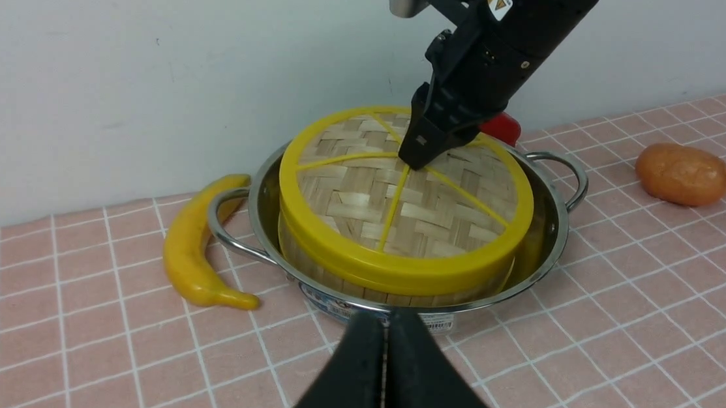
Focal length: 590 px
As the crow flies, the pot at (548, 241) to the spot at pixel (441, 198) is 10 centimeters.
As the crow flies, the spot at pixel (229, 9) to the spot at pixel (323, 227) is 22 centimeters.
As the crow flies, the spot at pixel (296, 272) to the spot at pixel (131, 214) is 24 centimeters.
